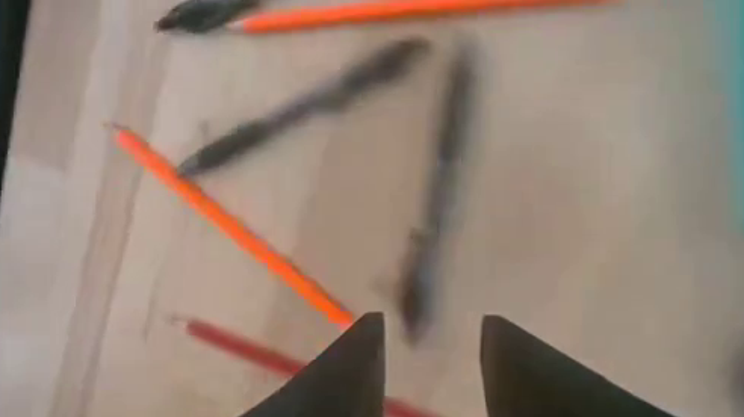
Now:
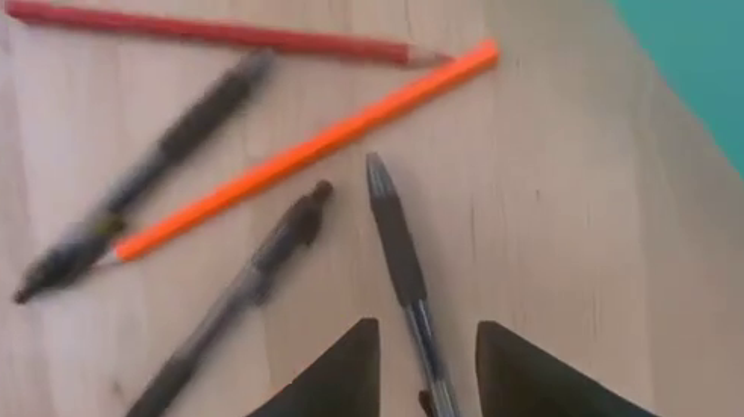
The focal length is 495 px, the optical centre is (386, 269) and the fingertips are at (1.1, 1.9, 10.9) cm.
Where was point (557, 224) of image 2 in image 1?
[579, 155]
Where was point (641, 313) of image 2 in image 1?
[601, 257]
